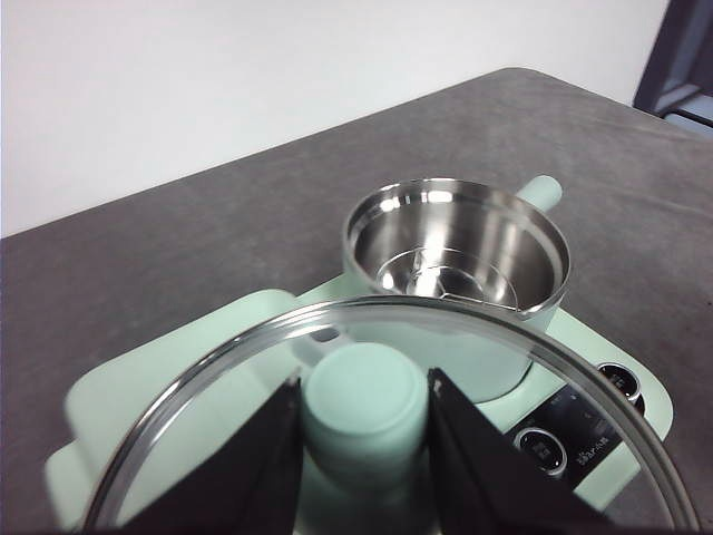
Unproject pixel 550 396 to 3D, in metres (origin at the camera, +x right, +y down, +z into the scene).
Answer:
(0.131, 0.090, 0.358)

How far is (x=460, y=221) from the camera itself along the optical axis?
1.380ft

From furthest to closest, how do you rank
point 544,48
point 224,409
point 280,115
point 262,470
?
point 544,48 > point 280,115 > point 224,409 > point 262,470

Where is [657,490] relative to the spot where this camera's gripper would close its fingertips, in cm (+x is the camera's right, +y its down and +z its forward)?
(7.6, 2.9, 1.1)

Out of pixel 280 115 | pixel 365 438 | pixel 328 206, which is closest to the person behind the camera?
pixel 365 438

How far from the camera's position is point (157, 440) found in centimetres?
16.3

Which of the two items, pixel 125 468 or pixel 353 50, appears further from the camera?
pixel 353 50

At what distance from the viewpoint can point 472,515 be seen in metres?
0.085

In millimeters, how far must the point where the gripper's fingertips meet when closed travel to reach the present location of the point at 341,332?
82

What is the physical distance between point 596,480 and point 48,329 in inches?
18.36

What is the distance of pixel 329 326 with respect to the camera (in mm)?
201

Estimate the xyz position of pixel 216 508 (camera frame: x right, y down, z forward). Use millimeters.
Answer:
(-21, 34, 72)

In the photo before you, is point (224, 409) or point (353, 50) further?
point (353, 50)

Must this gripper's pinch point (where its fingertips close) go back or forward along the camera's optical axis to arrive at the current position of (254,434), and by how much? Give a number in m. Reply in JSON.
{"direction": "back", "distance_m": 0.032}

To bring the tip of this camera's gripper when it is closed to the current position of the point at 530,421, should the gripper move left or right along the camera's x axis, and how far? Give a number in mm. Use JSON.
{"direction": "right", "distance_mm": 110}

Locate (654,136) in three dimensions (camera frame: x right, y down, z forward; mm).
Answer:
(448, -204, 788)

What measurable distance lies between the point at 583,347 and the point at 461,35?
646 mm

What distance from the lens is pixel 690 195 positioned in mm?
669

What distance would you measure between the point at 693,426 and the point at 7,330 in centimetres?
60.2

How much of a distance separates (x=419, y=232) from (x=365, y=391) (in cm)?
31.2

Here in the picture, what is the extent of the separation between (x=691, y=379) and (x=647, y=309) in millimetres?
85

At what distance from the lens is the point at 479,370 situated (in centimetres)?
34.1

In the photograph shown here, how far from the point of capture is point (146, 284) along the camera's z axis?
0.512 metres

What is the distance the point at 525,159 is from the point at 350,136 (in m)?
0.256

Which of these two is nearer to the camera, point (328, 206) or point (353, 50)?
point (328, 206)

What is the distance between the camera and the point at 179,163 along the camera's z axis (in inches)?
25.51

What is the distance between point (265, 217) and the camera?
0.600m
